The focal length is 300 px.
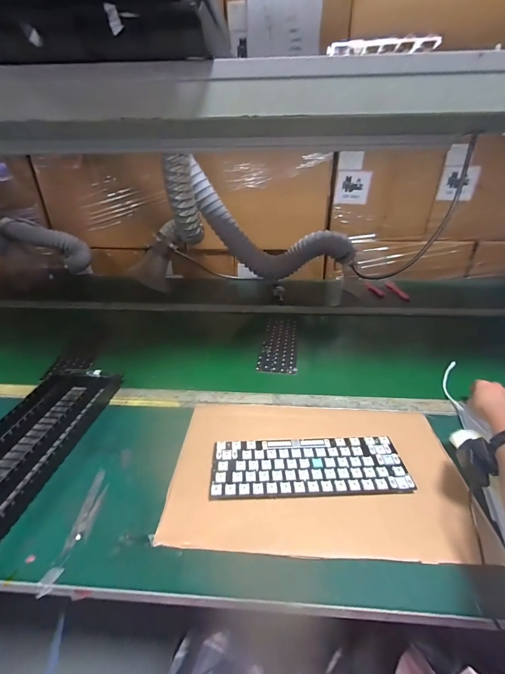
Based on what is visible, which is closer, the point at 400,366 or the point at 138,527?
the point at 138,527

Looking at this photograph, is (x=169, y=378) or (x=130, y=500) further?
(x=169, y=378)

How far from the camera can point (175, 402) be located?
1.957 ft

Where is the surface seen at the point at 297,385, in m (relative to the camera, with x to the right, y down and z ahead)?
(0.187, 0.202, 1.257)

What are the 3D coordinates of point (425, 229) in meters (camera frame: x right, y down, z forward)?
(0.675, -0.420, 1.185)

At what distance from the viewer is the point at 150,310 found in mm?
1028

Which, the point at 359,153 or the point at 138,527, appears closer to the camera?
the point at 138,527

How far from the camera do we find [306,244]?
40.10 inches

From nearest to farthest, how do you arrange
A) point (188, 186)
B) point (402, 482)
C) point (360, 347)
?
point (402, 482) → point (188, 186) → point (360, 347)

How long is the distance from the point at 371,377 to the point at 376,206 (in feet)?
2.119

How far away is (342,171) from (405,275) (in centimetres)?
62.4

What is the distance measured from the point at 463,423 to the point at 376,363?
0.594 metres

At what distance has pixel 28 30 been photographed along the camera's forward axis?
31.7 cm

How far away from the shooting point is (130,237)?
49.24 inches

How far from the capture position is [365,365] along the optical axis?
1152 mm

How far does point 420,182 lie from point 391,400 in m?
0.894

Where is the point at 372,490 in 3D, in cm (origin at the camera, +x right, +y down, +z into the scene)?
(16.3, 21.0, 41.4)

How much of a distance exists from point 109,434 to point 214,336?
746mm

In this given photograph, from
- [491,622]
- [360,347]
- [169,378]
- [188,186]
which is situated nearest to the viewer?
[491,622]

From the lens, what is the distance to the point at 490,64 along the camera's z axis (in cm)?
36.1

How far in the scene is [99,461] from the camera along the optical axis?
1.583 ft

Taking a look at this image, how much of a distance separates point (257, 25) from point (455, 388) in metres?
1.235

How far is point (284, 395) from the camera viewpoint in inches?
23.85
